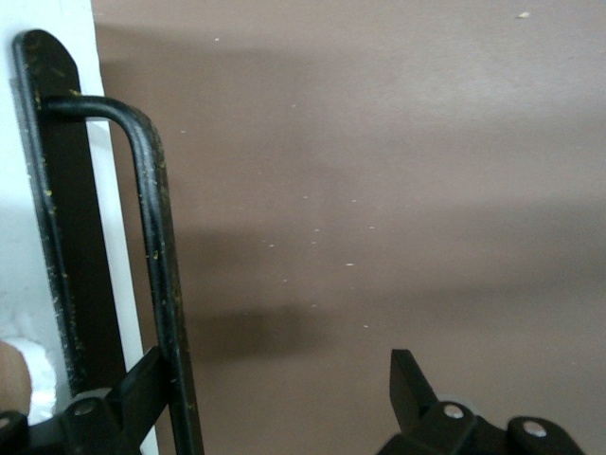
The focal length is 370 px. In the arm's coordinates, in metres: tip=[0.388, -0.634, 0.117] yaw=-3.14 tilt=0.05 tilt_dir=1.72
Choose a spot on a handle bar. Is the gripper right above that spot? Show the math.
Handle bar: at (155, 237)
Going straight down, the gripper lands at: (291, 288)
Error right in the picture ≈ -0.042 m
Error up in the picture ≈ 0.065 m
Picture right, in the arm's axes = (cos(yaw), sin(yaw)) = (cos(-3.14), sin(-3.14)) = (-1.000, -0.002)
Picture up, in the arm's axes = (-sin(yaw), cos(yaw)) = (0.002, -1.000)
Move = error right × picture right + error up × picture up = -0.042 × (-1.000, -0.002) + 0.065 × (0.002, -1.000) = (0.042, -0.065) m
Goal = tip + move = (0.388, -0.634) + (0.042, -0.065) = (0.430, -0.699) m
Distance to move = √(0.042² + (-0.065)²) = 0.077 m
Lined up (within 0.02 m)? 0.077 ≥ 0.02, so no
